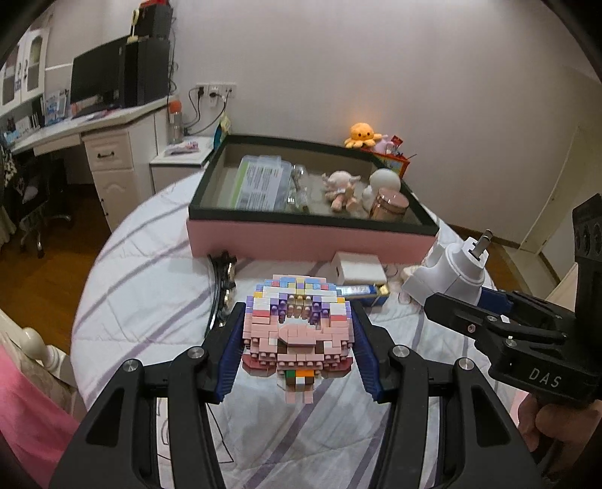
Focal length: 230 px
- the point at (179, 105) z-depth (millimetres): 990
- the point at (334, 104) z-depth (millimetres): 1133
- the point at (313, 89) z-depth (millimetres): 1075
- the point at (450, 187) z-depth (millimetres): 1501
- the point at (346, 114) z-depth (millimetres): 1176
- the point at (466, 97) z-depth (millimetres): 998
